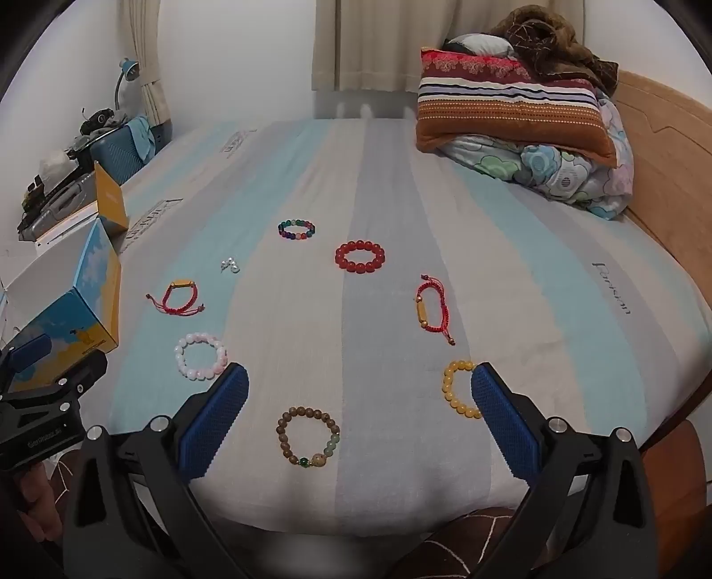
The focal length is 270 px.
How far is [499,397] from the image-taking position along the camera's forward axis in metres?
0.083

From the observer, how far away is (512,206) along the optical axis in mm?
590

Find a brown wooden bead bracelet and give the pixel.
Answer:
[309,436]

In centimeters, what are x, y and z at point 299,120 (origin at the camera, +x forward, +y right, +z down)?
(105.8, -29.2, -77.4)

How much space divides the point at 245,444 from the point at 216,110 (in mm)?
1450

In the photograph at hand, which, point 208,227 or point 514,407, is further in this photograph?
point 208,227

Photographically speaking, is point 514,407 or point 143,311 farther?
point 143,311

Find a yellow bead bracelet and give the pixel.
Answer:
[458, 393]

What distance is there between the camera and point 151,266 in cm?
38.9

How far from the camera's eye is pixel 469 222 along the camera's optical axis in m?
0.510

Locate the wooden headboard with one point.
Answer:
(668, 177)

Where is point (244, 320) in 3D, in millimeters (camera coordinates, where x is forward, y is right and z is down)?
(320, -149, 38)

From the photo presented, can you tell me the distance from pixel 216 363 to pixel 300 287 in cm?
15.0

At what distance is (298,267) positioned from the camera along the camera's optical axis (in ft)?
1.287

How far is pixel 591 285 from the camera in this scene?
374 mm

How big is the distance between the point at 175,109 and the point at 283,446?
5.268 ft

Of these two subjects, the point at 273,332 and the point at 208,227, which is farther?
the point at 208,227

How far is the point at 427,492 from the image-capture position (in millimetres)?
193

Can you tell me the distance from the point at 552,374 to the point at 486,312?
124mm

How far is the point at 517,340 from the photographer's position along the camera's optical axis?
1.004 feet
